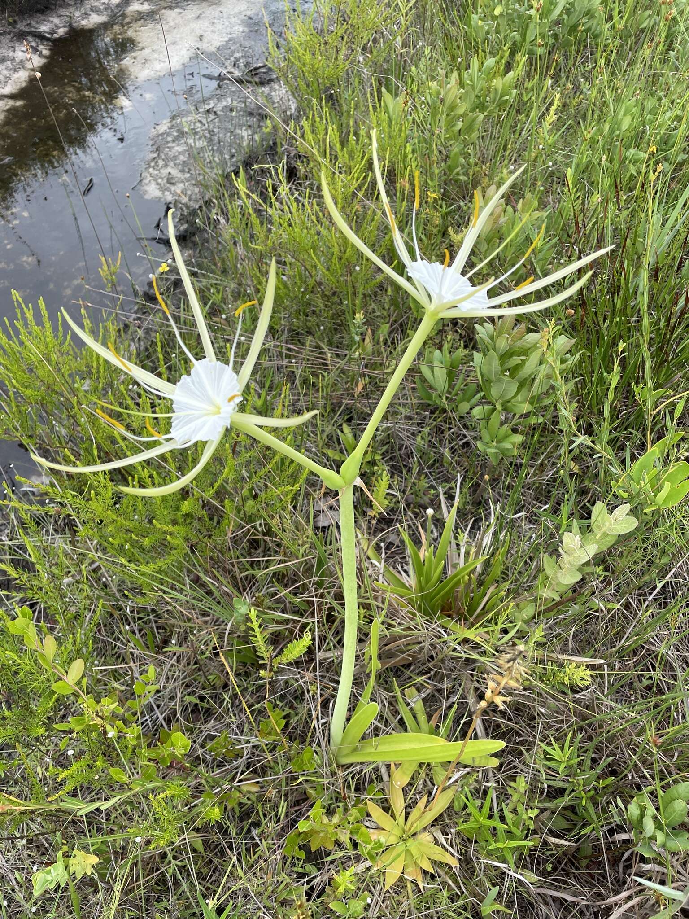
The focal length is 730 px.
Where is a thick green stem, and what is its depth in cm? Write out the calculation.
Position in the image: (352, 534)
Edge pixels: (330, 740), (425, 317)
Apparent size = sqrt((425 - 330)**2 + (740 - 317)**2) = 434 px
True size ~ 27.6 cm
Depth = focal length * true size / apparent size = 730 * 27.6 / 434 = 46.4 cm
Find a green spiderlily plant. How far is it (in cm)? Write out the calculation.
Position in the image: (223, 412)
Edge pixels: (338, 761), (375, 136)
Apparent size = sqrt((375 - 338)**2 + (761 - 136)**2) = 626 px
True size ~ 35.7 cm
Depth = focal length * true size / apparent size = 730 * 35.7 / 626 = 41.6 cm
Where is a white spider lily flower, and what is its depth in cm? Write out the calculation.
Position in the image: (192, 393)
Edge pixels: (120, 487), (275, 261)
Apparent size = sqrt((275 - 120)**2 + (487 - 261)**2) = 274 px
True size ~ 15.0 cm
Depth = focal length * true size / apparent size = 730 * 15.0 / 274 = 40.0 cm
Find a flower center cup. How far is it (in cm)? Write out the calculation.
Position in the image: (204, 402)
Edge pixels: (183, 444), (224, 364)
Apparent size = sqrt((224 - 183)**2 + (444 - 364)**2) = 90 px
True size ~ 5.0 cm
Depth = focal length * true size / apparent size = 730 * 5.0 / 90 = 40.6 cm
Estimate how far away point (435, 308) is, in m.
0.406
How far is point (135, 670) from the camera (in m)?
0.635
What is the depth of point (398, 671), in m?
0.628
